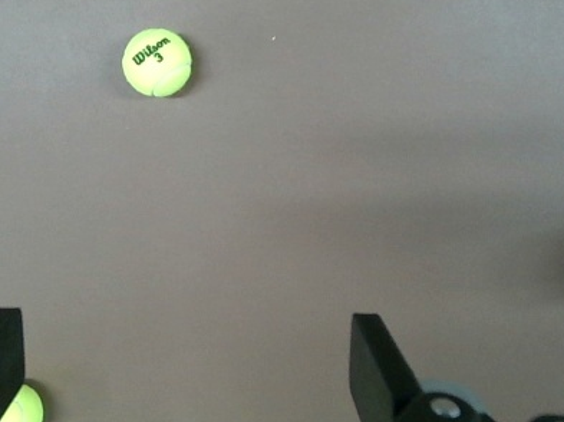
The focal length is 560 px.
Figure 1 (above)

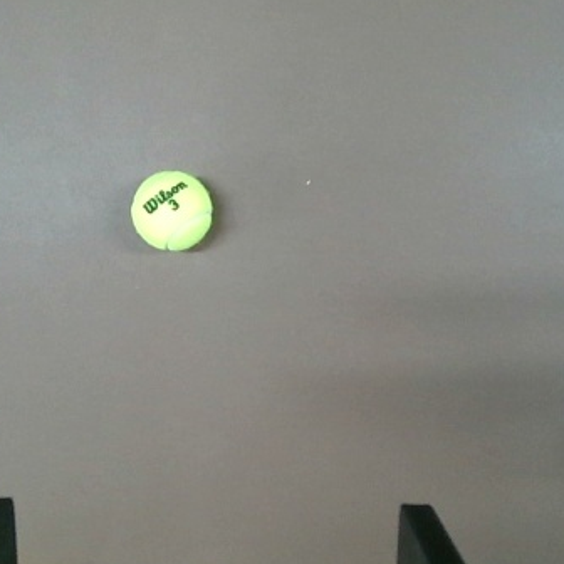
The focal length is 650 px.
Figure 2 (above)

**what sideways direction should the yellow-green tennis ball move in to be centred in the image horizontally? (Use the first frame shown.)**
Right

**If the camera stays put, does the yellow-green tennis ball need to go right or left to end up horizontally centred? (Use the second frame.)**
Right

